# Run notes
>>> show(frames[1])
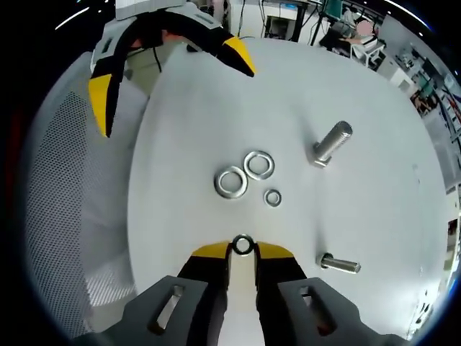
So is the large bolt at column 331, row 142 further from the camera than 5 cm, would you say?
Yes

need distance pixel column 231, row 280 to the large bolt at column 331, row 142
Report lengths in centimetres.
17.0 cm

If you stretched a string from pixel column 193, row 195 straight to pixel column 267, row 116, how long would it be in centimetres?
Somewhere around 13.7 cm.

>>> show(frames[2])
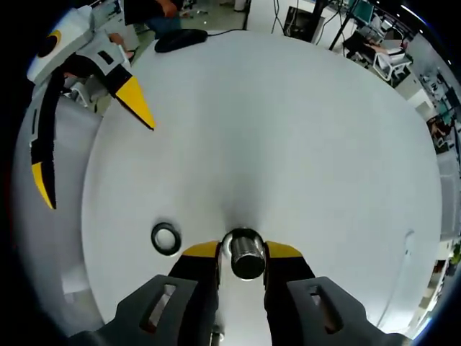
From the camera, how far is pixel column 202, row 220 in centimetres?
I'd estimate 14.4 cm.

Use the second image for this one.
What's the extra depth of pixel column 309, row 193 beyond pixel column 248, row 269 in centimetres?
7.8 cm more distance.

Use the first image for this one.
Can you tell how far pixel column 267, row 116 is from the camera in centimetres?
It's roughly 19.1 cm from the lens.

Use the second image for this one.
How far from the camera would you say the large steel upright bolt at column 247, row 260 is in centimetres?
Looks like 7.7 cm.

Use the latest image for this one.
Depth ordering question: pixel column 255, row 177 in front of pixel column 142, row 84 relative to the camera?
Yes

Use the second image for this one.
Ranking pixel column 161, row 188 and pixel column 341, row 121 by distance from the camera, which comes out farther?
Pixel column 341, row 121 is more distant.

